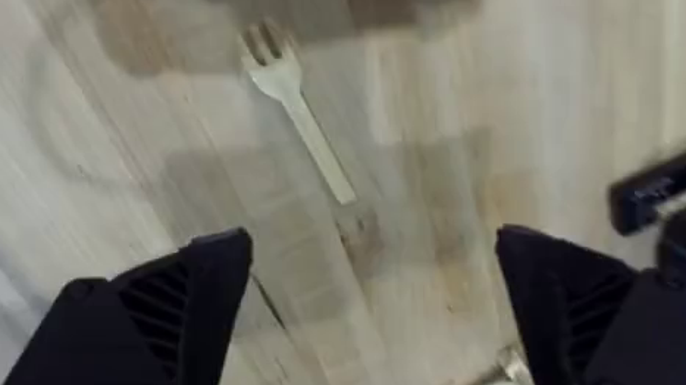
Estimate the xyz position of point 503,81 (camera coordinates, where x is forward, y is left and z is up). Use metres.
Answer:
(0.310, -0.093, 0.065)

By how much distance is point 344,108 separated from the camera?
11.75 inches

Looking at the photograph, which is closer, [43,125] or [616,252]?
[43,125]

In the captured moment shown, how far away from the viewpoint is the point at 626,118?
0.340 m

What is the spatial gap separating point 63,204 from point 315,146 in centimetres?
13.6

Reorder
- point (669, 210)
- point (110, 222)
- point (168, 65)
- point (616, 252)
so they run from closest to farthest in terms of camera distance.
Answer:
point (168, 65)
point (110, 222)
point (669, 210)
point (616, 252)

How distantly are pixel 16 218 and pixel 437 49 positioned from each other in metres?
0.240

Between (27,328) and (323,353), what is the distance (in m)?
0.184

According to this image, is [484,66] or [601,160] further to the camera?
[601,160]

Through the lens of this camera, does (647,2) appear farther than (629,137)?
No

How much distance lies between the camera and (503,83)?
31.1cm

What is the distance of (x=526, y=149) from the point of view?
1.099 feet

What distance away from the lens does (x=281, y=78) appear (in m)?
0.283

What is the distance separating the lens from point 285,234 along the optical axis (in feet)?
1.075

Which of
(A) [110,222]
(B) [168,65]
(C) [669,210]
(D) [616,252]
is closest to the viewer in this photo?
(B) [168,65]

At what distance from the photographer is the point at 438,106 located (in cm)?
30.9

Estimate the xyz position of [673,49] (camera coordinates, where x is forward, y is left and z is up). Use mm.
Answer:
(324, -204, 89)

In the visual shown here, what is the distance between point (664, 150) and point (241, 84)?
284mm

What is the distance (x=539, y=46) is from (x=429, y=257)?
0.489 feet

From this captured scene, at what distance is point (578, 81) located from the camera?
320 millimetres

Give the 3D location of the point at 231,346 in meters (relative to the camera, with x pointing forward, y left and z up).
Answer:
(0.360, 0.074, -0.103)

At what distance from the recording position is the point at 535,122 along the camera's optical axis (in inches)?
12.88

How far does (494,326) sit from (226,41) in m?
0.280
